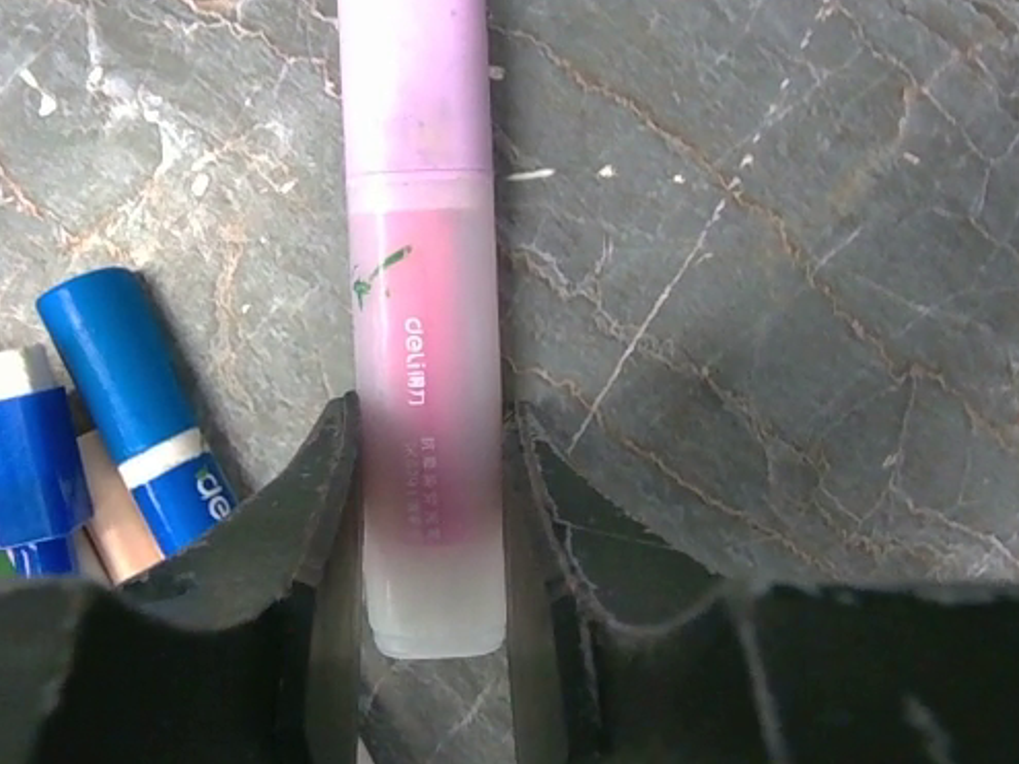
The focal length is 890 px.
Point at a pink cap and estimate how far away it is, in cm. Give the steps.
Pixel: (412, 31)
Edge pixels: (339, 52), (485, 44)
Size in pixels = sqrt((485 - 339)^2 + (52 - 44)^2) = 146 px
Real size ≈ 2.3 cm
Depth = focal length * real size / size in pixels = 890 * 2.3 / 146 = 14.0 cm
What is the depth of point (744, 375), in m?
0.156
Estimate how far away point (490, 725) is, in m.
0.157
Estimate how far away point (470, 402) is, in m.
0.139
